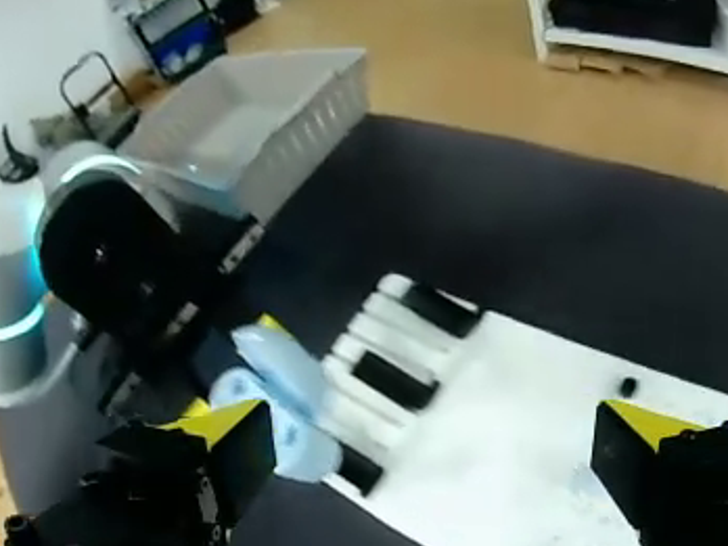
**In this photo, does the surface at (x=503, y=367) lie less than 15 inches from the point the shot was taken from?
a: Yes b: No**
a

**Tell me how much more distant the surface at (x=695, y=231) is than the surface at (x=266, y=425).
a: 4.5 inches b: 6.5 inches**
b

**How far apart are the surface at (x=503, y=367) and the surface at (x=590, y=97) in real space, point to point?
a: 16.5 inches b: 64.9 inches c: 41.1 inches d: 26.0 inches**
b

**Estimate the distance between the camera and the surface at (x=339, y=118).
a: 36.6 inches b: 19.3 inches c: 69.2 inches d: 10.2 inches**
b

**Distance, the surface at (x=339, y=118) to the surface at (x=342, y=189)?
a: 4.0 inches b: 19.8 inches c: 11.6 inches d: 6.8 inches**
a

